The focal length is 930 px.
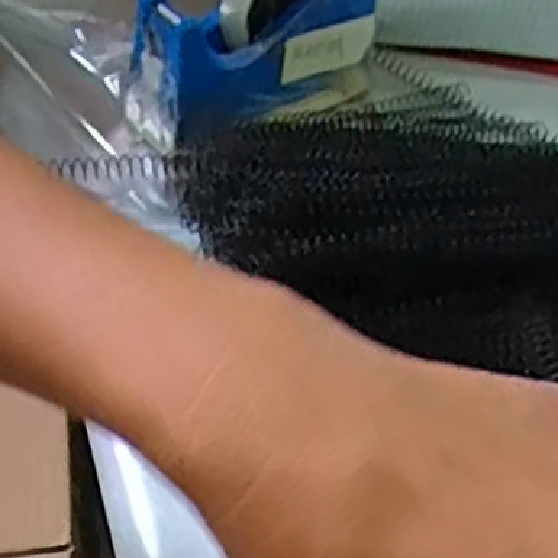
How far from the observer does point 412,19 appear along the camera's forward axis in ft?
2.139

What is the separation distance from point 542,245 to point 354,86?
0.704ft

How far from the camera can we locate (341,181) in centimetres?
45.7

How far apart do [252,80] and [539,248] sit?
212mm

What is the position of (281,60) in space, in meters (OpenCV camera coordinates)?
(0.001, -0.134, 0.583)

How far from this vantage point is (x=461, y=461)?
179mm

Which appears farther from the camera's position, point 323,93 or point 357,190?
point 323,93

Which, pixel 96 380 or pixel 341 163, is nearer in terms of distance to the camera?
pixel 96 380

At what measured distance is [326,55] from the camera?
0.604 metres

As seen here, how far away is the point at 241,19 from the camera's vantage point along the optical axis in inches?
22.38

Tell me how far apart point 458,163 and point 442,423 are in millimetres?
334

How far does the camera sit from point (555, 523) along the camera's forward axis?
0.177 meters

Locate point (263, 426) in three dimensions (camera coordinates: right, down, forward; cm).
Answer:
(-0.3, 2.8, 17.5)

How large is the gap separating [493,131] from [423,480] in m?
0.410

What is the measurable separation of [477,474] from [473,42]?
54.2 cm

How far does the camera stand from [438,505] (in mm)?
173

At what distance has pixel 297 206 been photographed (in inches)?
17.55

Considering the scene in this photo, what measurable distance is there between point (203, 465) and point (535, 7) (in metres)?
0.560

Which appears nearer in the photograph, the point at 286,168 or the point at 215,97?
the point at 286,168

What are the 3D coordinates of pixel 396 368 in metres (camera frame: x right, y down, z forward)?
(0.024, 0.019, 0.195)

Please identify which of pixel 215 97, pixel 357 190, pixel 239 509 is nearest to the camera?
pixel 239 509

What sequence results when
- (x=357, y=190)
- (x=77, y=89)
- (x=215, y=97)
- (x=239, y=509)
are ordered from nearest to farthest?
(x=239, y=509) → (x=357, y=190) → (x=215, y=97) → (x=77, y=89)

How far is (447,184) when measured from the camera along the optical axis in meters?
0.475
